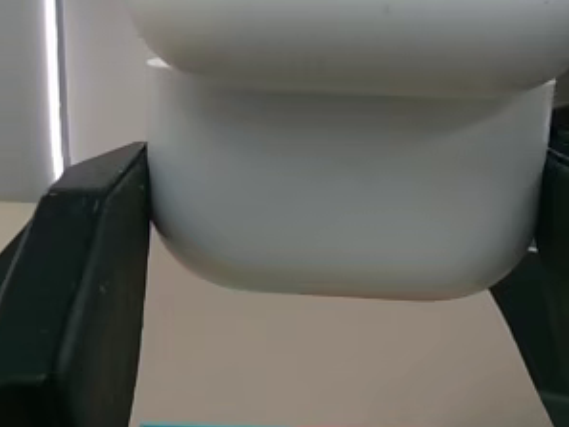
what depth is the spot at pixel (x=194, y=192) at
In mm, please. roughly 94 mm
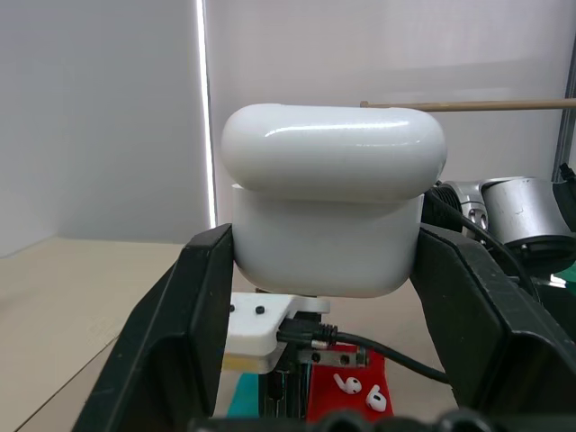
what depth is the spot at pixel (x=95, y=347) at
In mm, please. roughly 397 mm
